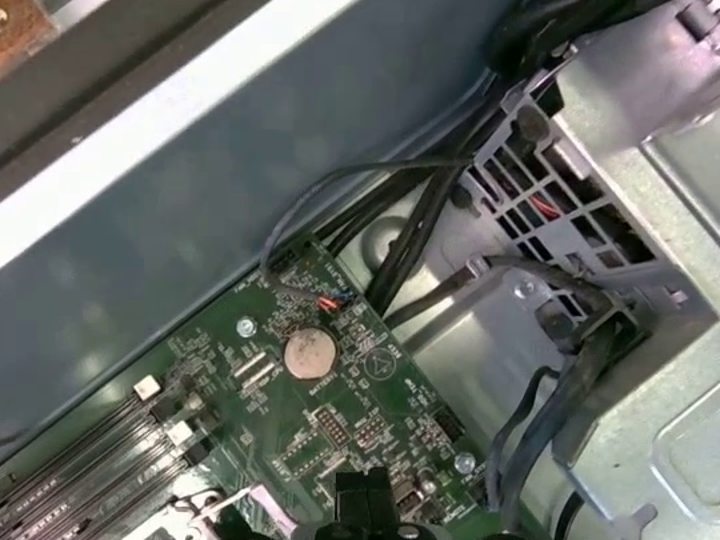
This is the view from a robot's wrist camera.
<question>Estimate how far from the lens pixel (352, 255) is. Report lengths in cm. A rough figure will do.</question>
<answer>approximately 23cm</answer>
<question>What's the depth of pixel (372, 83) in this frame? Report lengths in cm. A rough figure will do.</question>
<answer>approximately 11cm</answer>
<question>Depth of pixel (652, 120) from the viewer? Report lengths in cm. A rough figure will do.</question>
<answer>approximately 14cm</answer>
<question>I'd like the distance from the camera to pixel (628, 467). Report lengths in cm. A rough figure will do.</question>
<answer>approximately 13cm</answer>
